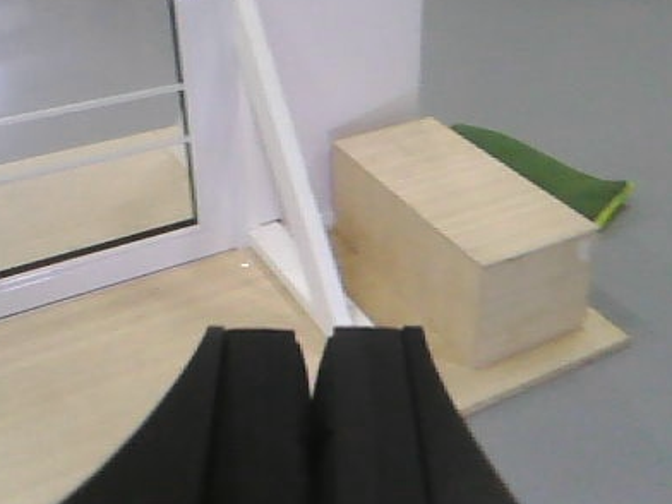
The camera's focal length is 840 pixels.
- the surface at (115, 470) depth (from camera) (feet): 0.3
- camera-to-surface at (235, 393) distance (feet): 0.4
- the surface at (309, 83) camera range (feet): 5.2
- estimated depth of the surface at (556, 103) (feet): 7.7
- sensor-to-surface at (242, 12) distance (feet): 4.6
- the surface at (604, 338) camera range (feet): 4.8
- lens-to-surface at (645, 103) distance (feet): 7.7
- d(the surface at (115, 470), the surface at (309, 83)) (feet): 5.0
